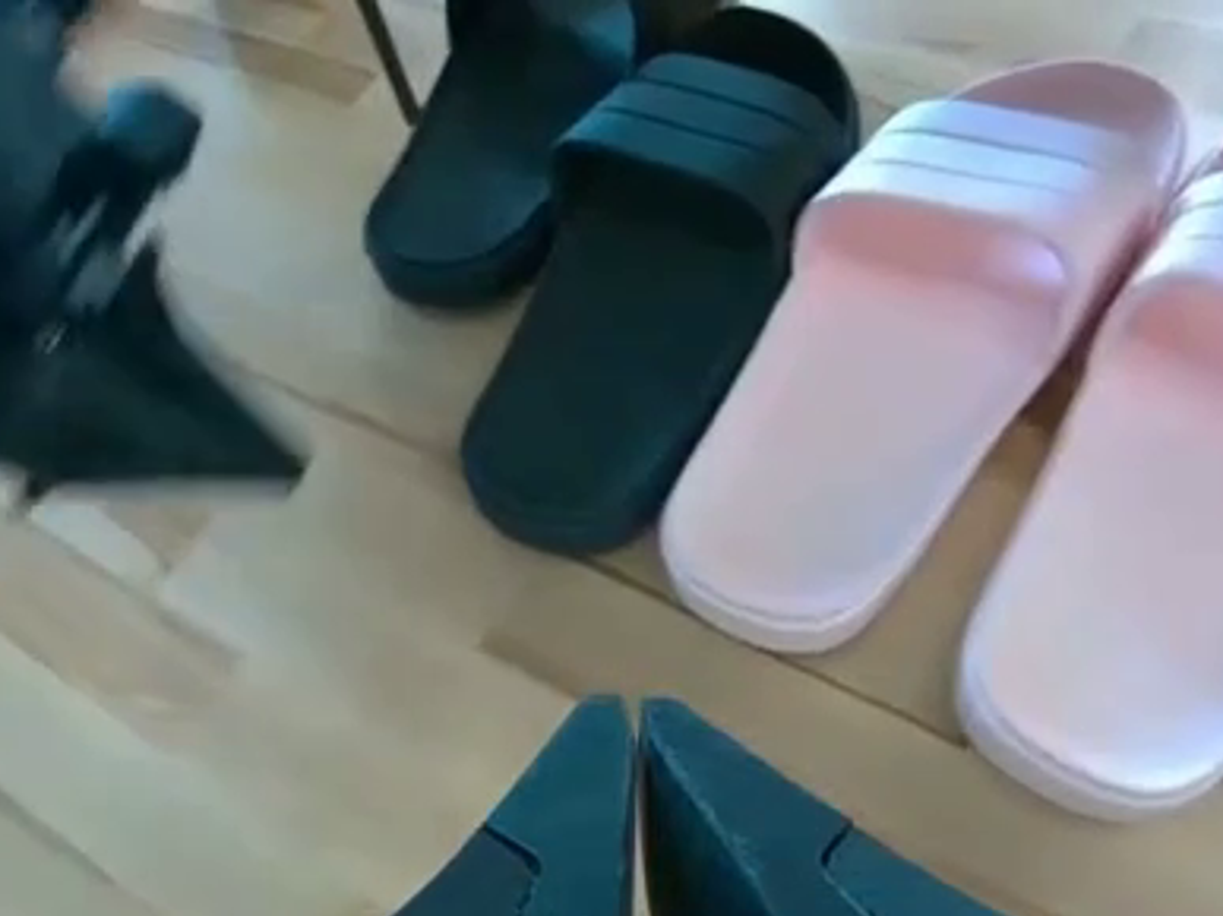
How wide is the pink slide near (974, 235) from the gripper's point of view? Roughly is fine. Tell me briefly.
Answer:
Best guess: 9 cm.
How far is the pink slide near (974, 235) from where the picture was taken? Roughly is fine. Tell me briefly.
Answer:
33 cm from the camera.
